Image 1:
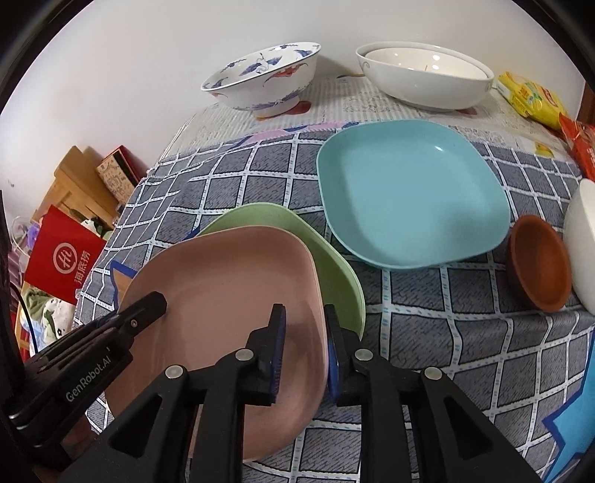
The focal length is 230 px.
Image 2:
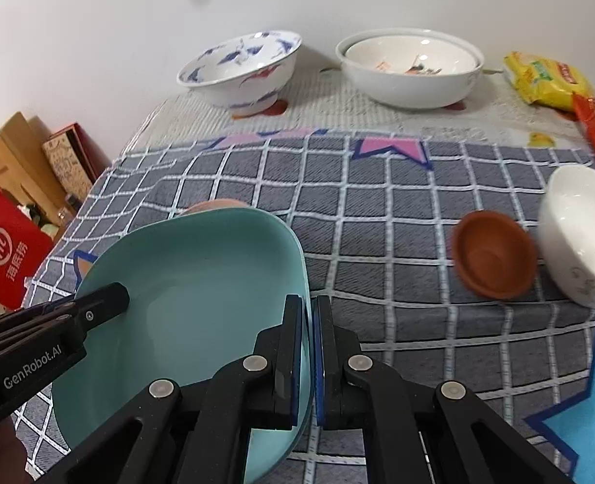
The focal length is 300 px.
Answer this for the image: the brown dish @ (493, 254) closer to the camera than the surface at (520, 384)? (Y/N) N
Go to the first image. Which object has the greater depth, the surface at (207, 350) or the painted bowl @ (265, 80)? The painted bowl @ (265, 80).
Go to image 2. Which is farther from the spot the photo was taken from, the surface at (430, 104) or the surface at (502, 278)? The surface at (430, 104), by depth.
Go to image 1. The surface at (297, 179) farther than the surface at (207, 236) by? 4.1cm behind.
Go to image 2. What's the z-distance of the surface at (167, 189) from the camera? Roughly 30.0cm from the viewpoint.
